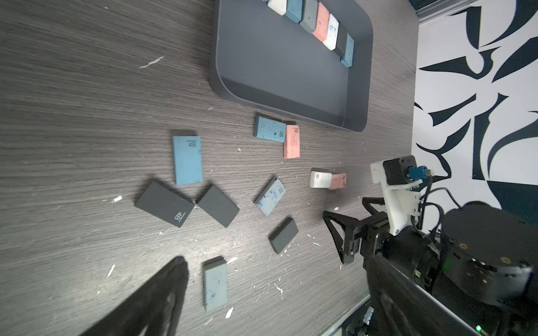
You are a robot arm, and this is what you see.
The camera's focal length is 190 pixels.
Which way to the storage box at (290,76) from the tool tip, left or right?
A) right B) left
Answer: A)
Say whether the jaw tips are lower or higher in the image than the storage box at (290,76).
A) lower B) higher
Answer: A)
